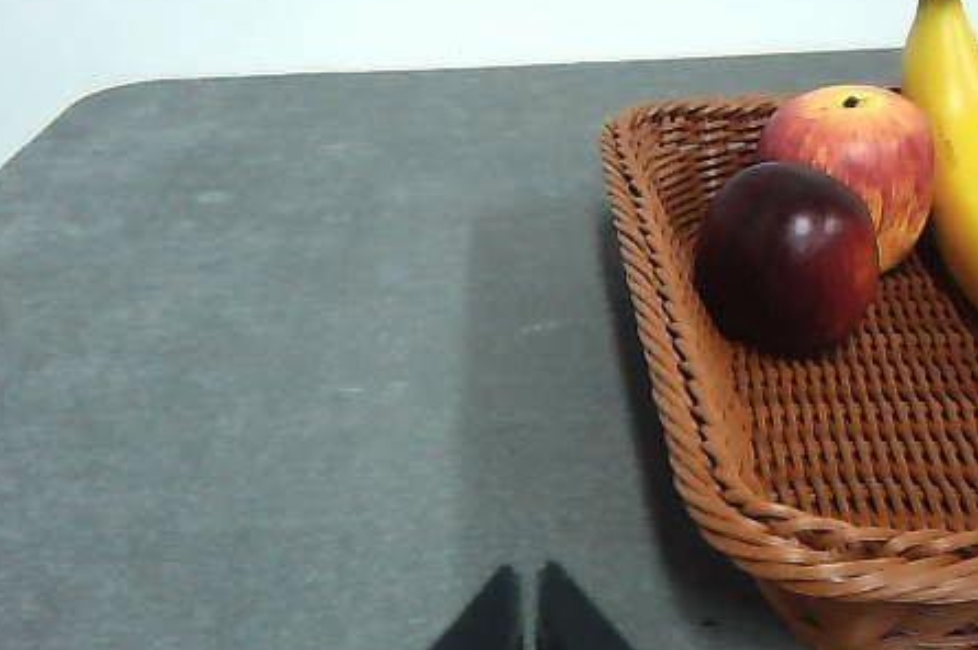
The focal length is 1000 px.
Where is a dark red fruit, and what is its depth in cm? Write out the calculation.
Position in the image: (785, 253)
Opposite edges: (769, 348), (809, 167)
Size in pixels = sqrt((809 - 769)^2 + (348 - 167)^2) = 185 px
Real size ≈ 6.3 cm
Distance from the camera = focal length * real size / size in pixels = 1000 * 6.3 / 185 = 34.1 cm
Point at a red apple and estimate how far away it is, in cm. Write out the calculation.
Position in the image: (869, 135)
Opposite edges: (797, 95), (927, 214)
Size in pixels = sqrt((927 - 797)^2 + (214 - 95)^2) = 176 px
Real size ≈ 6.7 cm
Distance from the camera = focal length * real size / size in pixels = 1000 * 6.7 / 176 = 38.1 cm
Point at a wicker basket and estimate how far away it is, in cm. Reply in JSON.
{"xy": [921, 501], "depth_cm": 29.4}
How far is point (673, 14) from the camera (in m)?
0.687
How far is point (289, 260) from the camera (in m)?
0.458
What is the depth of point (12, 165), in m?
0.576
